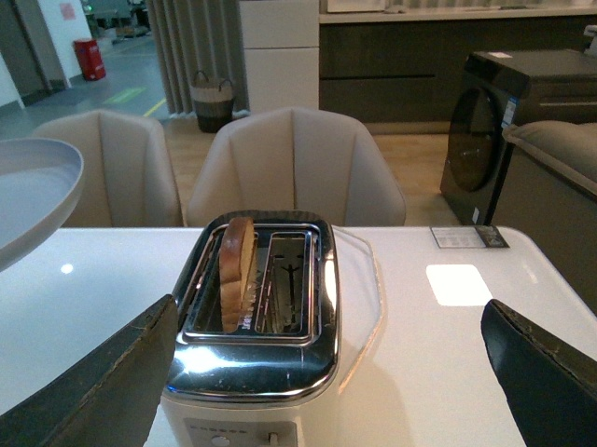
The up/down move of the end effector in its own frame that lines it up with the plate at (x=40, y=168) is 5.8 centimetres down.
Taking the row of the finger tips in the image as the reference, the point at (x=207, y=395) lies below it.
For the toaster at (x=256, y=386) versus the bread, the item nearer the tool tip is the toaster.
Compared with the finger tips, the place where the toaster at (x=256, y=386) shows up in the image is lower.
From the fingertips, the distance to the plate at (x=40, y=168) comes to 37.0 centimetres.
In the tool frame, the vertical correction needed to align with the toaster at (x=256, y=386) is 16.0 centimetres down.
